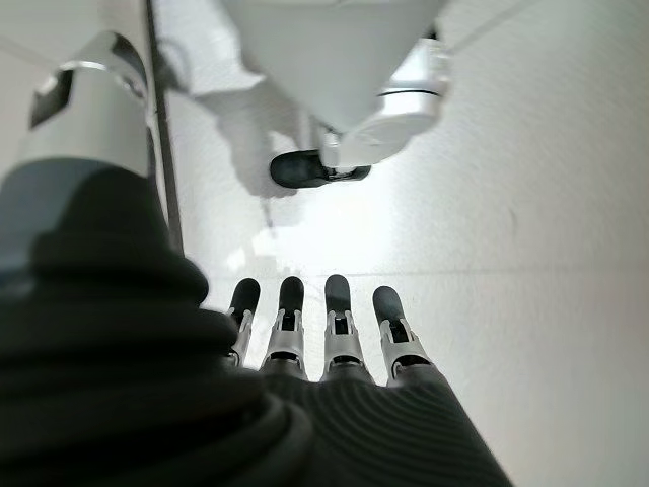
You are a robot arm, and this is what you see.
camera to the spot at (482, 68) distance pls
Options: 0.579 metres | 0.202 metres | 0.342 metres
0.579 metres
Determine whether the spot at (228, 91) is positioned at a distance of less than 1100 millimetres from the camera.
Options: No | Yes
Yes
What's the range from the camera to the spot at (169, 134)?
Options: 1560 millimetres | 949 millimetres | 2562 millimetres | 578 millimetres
578 millimetres
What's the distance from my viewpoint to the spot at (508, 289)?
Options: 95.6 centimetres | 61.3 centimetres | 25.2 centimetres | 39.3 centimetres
61.3 centimetres
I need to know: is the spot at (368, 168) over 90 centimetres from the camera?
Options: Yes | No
No
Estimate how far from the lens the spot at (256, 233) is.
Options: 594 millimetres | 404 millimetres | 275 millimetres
594 millimetres
